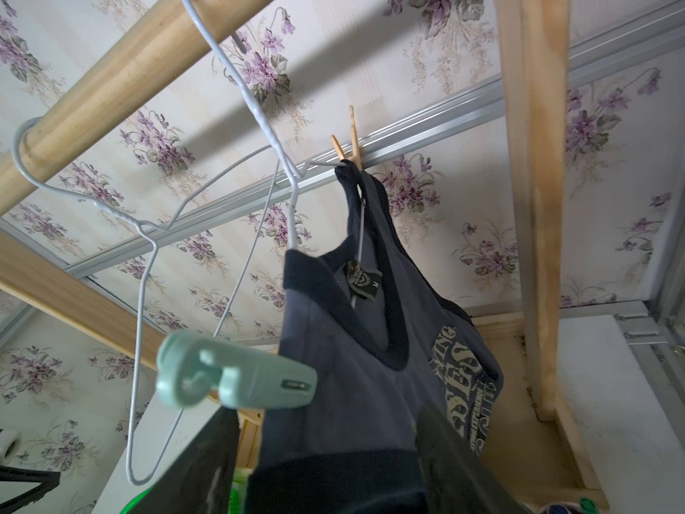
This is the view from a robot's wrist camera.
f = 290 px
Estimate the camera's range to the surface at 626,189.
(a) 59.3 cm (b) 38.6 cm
b
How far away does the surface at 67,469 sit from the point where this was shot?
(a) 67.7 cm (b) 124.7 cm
a
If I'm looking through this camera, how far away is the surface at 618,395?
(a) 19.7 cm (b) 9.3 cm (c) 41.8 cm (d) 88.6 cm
c
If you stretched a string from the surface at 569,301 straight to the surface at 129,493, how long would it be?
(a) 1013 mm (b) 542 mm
a
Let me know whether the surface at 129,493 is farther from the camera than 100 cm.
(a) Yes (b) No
b
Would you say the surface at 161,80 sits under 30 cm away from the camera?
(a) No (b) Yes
b
